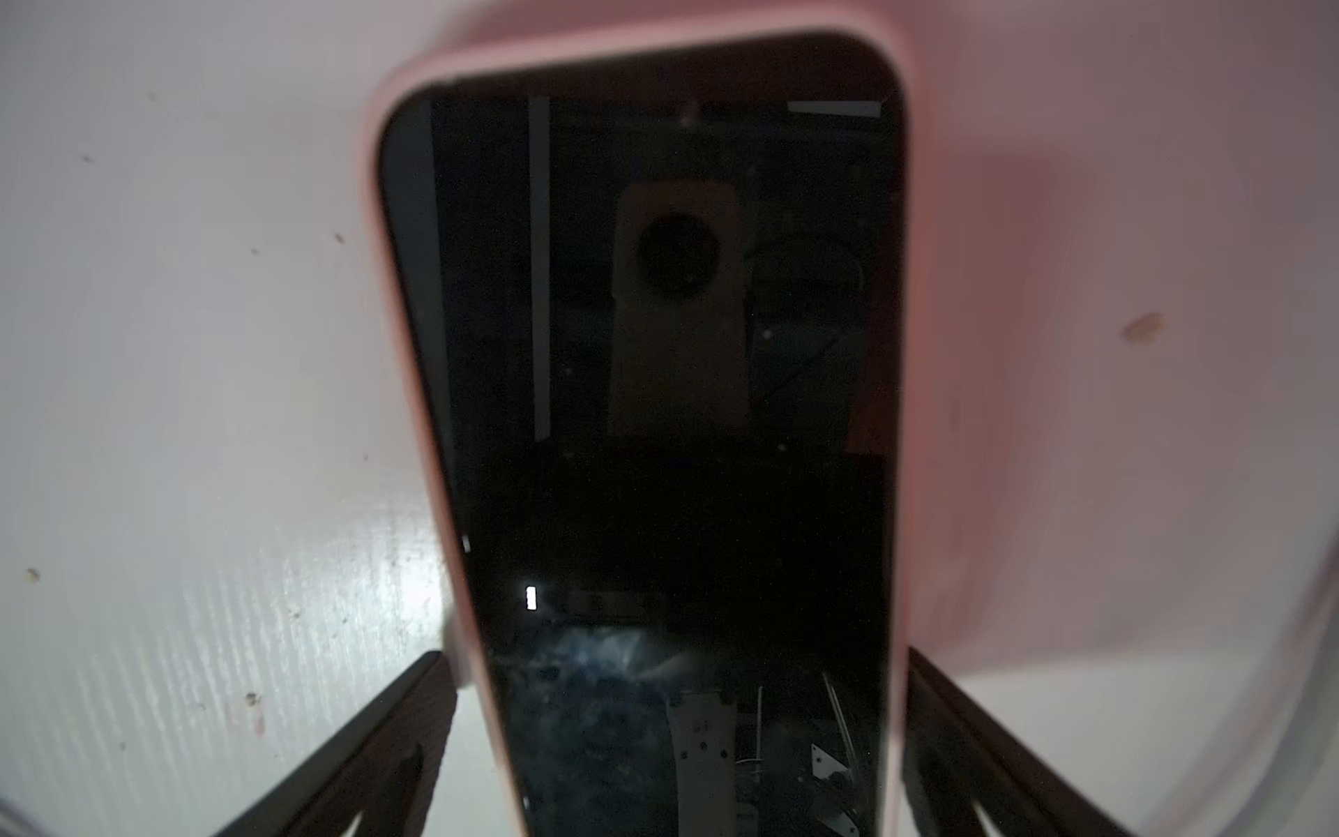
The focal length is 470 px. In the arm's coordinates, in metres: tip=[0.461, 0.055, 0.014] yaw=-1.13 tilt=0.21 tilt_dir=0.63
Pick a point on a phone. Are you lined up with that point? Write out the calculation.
Phone: pixel (621, 155)
Going straight down, the gripper lands at: (664, 679)
Offset right in the picture ≈ -0.007 m
Offset up in the picture ≈ 0.089 m
Picture right, in the arm's axes = (cos(yaw), sin(yaw)) = (cos(-1.13), sin(-1.13)) = (0.427, -0.904)
Picture up, in the arm's axes = (-sin(yaw), cos(yaw)) = (0.904, 0.427)
Move = offset right × picture right + offset up × picture up = -0.007 × (0.427, -0.904) + 0.089 × (0.904, 0.427) = (0.077, 0.044) m
Goal = tip + move = (0.461, 0.055) + (0.077, 0.044) = (0.538, 0.099) m
Length of the move = √(0.077² + 0.044²) = 0.089 m
Lined up (within 0.02 m)? 0.089 ≥ 0.02, so no
